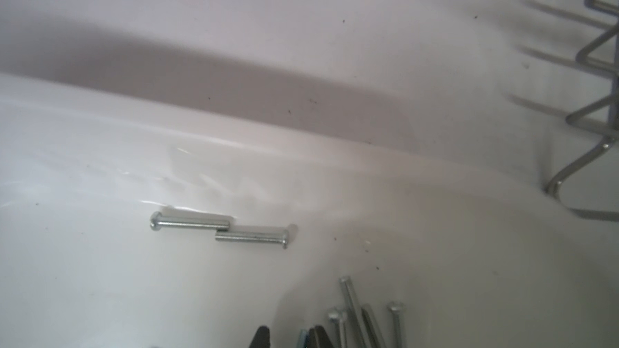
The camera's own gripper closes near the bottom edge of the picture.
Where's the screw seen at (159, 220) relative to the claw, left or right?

Left.

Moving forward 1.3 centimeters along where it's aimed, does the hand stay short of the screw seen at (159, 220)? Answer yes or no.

Yes.

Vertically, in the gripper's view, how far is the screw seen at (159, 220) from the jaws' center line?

Up: 3.6 centimeters.

